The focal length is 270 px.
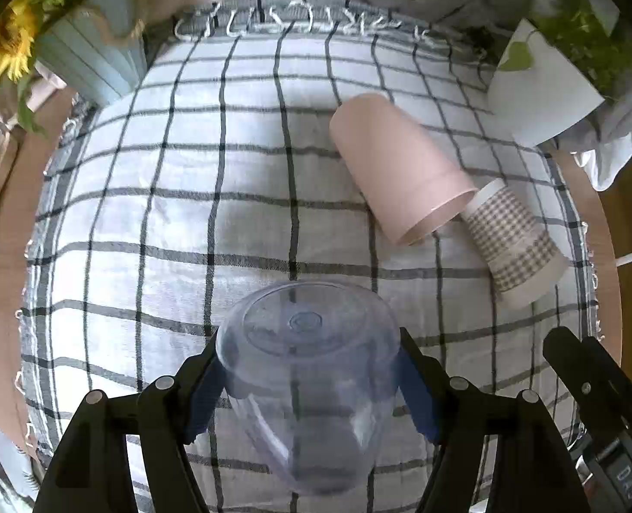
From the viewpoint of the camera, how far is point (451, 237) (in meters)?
0.209

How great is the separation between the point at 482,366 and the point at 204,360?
21.5 centimetres

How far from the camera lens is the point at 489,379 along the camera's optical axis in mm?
179

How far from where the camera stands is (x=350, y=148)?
0.181m

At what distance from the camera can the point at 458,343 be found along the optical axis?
18.6 cm

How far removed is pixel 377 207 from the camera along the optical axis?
6.92 inches

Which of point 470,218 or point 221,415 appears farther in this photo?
point 470,218

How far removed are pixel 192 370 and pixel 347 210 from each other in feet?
0.532

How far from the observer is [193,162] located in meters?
0.206

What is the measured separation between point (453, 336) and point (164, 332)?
0.225 metres

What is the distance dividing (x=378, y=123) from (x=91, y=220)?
10.24 inches

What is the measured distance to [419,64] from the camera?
280mm

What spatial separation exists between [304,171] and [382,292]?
0.379 ft

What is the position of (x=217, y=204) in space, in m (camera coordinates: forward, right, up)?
(0.198, -0.078, 0.042)

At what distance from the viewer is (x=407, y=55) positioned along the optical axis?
0.283 metres

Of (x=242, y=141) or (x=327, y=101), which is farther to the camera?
(x=327, y=101)

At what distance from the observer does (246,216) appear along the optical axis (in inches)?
7.77

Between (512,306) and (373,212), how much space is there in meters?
0.142

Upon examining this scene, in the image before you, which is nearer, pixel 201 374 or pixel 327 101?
pixel 201 374

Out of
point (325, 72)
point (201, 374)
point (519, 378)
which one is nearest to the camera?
point (201, 374)

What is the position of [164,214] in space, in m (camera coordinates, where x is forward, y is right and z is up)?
(0.191, -0.124, 0.035)

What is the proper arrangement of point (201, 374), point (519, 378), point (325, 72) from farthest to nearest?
point (325, 72) → point (519, 378) → point (201, 374)

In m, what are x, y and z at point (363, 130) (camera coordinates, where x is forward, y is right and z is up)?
(0.169, 0.033, 0.088)
